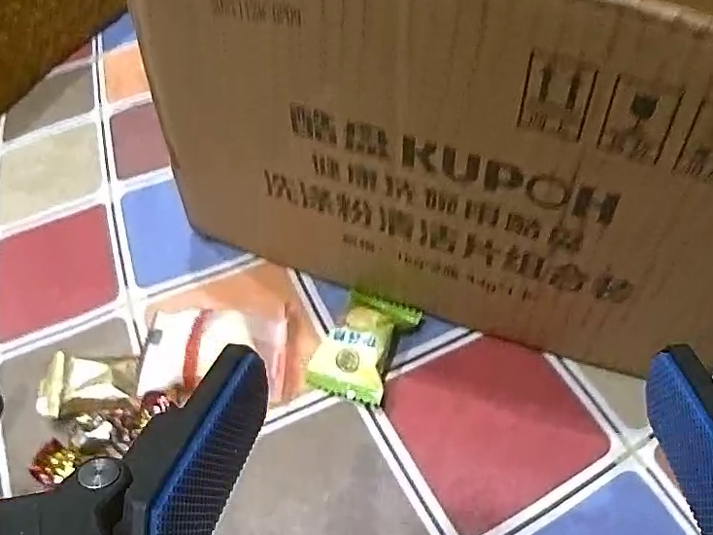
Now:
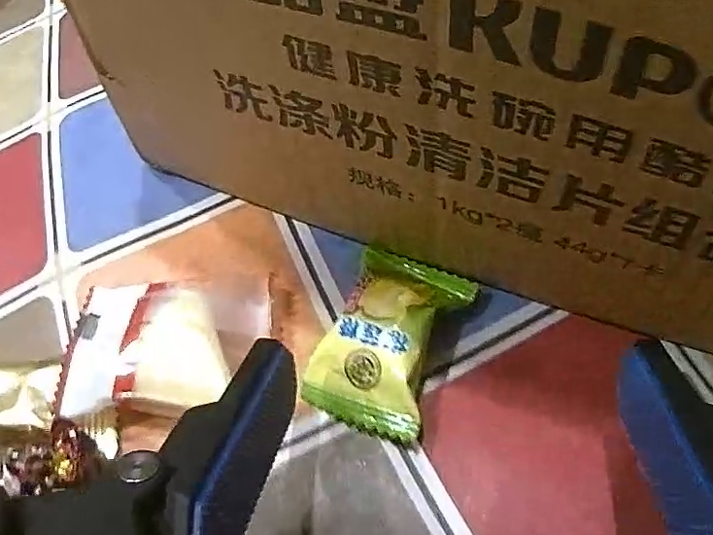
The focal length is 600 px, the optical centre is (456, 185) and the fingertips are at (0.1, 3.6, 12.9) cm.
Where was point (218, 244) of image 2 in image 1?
[248, 286]
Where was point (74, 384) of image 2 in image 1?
[147, 373]
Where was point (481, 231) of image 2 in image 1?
[422, 273]
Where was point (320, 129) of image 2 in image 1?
[327, 209]
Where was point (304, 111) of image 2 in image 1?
[319, 198]
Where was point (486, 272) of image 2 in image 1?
[427, 303]
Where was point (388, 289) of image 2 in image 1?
[364, 312]
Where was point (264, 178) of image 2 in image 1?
[287, 240]
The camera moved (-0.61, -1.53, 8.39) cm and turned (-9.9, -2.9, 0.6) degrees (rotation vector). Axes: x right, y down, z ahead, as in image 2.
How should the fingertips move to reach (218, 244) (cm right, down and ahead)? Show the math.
Match in image 1: (248, 286)
Lens distortion: large, but it mostly cancels out here
Corrected for the turn = (248, 286) rotated by (9.9, 2.9, -0.6) degrees = (285, 183)
Parallax in x = 285 - 218 = 67 px
Pixels from centre = 285 - 456 = -171 px
Depth = (focal length × move right - pixels from centre × move ahead) / parallax = (600 × (-0.61) - (-171) × 8.39) / 67 = (-366 - (-1434.69)) / 67 = 1068.69 / 67 = 16.0 cm
Right of the camera ≈ -6.8 cm
Down from the camera ≈ 1.7 cm
Offset = (right, down, depth) - fingertips = (-6.8, 1.7, 16.0) - (0.1, 3.6, 12.9) = (-6.9, -1.9, 3.1) cm
Between the fingers? no
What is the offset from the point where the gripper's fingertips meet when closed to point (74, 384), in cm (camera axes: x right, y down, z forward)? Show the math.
Match in image 1: (147, 373)
Lens distortion: too large to triangulate
Depth by eye ≈ 12.2 cm
Right of the camera ≈ -9.6 cm
Down from the camera ≈ 5.0 cm
Offset = (right, down, depth) - fingertips = (-9.6, 5.0, 12.2) - (0.1, 3.6, 12.9) = (-9.7, 1.4, -0.7) cm
Between the fingers? no
